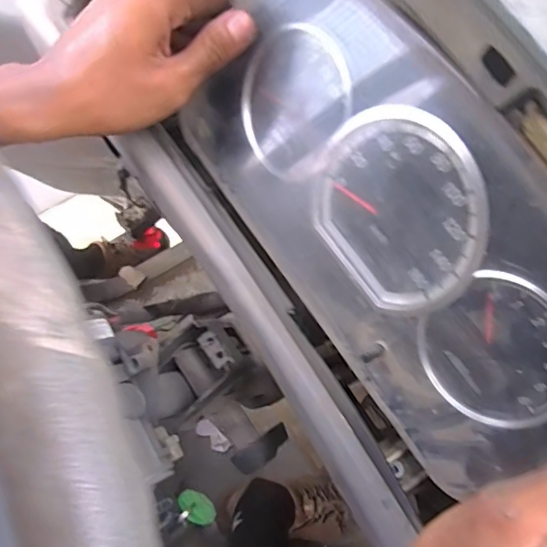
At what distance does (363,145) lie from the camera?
327mm

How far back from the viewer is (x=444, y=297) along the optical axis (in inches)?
12.09

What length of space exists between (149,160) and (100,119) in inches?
2.42

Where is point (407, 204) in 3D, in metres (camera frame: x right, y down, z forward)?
(0.084, -0.042, 0.320)

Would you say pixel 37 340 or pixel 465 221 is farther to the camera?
pixel 465 221

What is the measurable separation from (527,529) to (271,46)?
1.055 ft

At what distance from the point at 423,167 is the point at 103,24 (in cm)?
20.4

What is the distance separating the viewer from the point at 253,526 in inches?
25.33

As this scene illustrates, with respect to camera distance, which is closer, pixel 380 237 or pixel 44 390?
pixel 44 390

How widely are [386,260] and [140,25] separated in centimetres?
20.3

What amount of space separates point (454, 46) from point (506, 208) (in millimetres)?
88

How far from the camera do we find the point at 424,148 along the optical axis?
0.304m

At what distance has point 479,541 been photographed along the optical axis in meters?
0.184

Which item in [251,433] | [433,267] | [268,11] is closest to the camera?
[433,267]

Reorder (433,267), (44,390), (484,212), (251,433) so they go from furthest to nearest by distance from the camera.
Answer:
(251,433) → (433,267) → (484,212) → (44,390)

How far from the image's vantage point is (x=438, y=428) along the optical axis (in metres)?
0.300

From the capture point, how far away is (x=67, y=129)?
329 mm

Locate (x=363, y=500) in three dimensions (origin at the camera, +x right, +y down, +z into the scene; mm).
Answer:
(55, 139, 296)

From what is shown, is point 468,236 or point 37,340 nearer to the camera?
point 37,340

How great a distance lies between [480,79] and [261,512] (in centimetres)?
62.3

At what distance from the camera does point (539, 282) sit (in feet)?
0.882

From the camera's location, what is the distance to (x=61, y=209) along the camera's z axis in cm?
183.2

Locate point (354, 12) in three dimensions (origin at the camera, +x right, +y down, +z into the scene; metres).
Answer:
(0.047, -0.148, 0.308)
